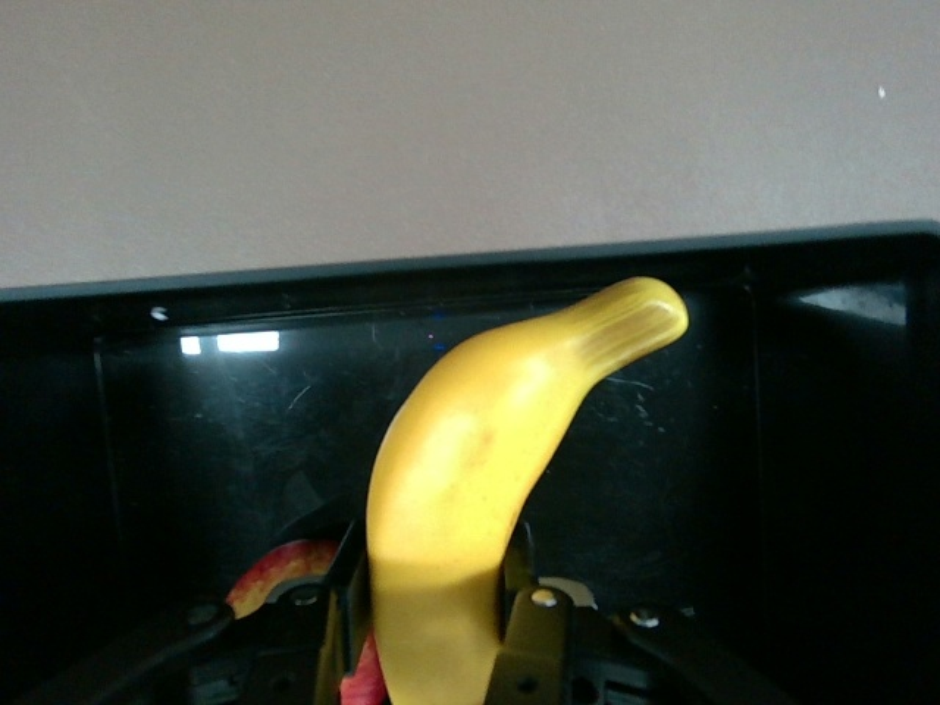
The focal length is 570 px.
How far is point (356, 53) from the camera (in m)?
0.25
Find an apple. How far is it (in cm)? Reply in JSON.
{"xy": [298, 558], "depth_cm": 22.7}
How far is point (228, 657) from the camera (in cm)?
10.6
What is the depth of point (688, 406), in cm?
26.2
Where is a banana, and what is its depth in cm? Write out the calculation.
Pixel: (467, 444)
Edge pixels: (381, 663), (578, 302)
Size in the image = sqrt((578 - 381)**2 + (663 - 302)**2) = 411 px
Real size ~ 10.2 cm
Distance from the camera = focal length * real size / size in the image = 570 * 10.2 / 411 = 14.1 cm
